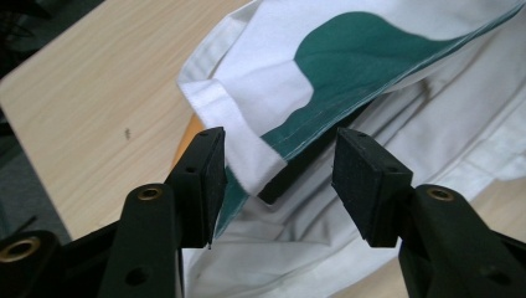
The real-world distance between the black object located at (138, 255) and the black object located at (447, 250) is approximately 7.1 cm.
